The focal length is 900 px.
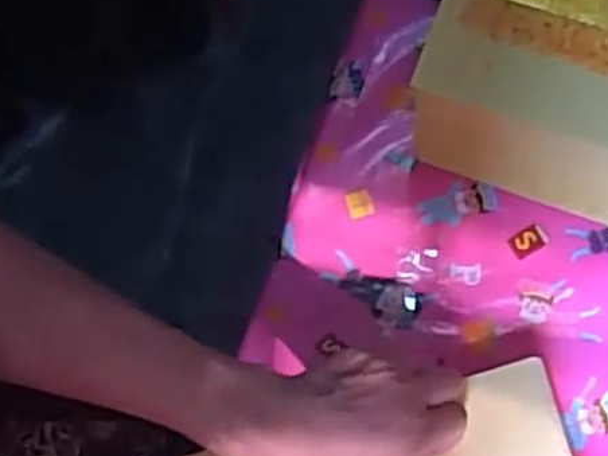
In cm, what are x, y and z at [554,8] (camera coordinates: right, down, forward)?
(15.5, -13.7, 53.5)

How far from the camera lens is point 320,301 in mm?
639

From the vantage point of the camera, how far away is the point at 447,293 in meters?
0.629

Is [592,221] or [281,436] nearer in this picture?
[281,436]

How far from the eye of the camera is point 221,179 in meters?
1.578

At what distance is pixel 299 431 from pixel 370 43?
1.081ft

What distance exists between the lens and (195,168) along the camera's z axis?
1584 mm

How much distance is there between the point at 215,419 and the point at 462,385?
0.483 feet

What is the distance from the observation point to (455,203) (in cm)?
65.2

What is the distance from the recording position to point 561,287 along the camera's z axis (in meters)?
0.617

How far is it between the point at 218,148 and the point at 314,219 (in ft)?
3.053

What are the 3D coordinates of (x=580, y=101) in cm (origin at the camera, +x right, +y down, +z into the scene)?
(16.3, -7.4, 51.0)

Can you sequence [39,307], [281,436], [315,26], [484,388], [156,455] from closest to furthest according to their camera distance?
1. [39,307]
2. [281,436]
3. [484,388]
4. [156,455]
5. [315,26]

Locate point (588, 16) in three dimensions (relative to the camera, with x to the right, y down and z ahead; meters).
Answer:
(0.176, -0.131, 0.532)

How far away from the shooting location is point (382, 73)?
0.689 meters

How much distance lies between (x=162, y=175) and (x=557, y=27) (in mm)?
1132

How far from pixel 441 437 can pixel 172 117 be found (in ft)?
3.743

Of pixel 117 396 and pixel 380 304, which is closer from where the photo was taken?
pixel 117 396

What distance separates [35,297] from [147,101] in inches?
45.88

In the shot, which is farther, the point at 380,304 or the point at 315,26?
the point at 315,26

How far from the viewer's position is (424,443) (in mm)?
494

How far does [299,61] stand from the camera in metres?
1.486

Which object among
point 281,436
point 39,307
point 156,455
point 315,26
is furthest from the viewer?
point 315,26
